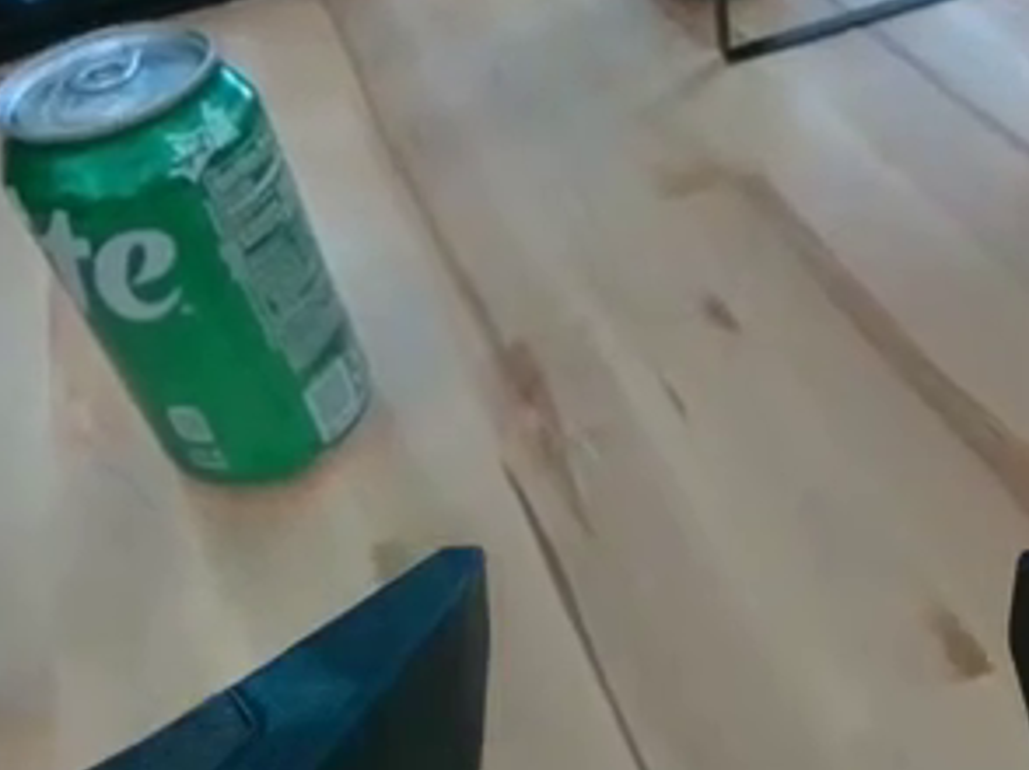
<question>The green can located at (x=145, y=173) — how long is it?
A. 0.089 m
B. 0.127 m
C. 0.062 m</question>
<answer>B</answer>
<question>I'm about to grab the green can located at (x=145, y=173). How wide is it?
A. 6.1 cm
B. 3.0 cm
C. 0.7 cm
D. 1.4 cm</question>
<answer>A</answer>
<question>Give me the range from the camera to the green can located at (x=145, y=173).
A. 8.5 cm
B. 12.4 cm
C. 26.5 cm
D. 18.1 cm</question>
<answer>C</answer>
